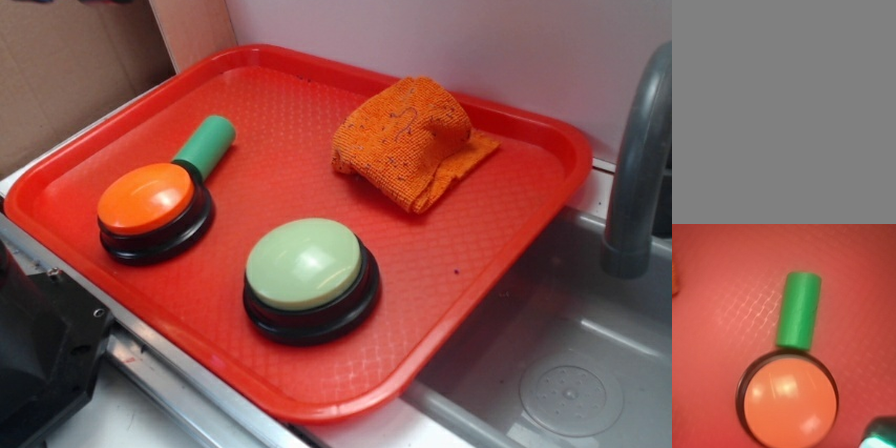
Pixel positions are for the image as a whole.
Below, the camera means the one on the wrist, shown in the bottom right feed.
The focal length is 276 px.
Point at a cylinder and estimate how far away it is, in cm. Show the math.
Pixel: (799, 310)
Endpoints: (792, 348), (805, 272)
Apparent span = sqrt((805 - 792)^2 + (348 - 272)^2) = 77 px
Physical span ≈ 6.3 cm
Depth = focal length * physical span / apparent span = 276 * 6.3 / 77 = 22.6 cm
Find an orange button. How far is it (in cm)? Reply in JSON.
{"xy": [789, 401], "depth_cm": 21.4}
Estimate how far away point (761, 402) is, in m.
0.215
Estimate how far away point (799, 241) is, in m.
0.252
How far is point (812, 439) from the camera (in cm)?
21.4
